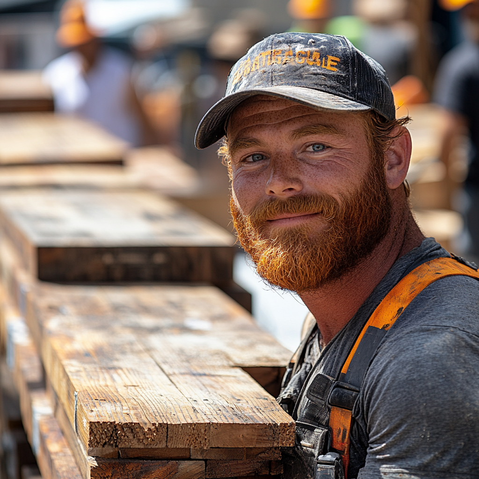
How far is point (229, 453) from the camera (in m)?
3.311
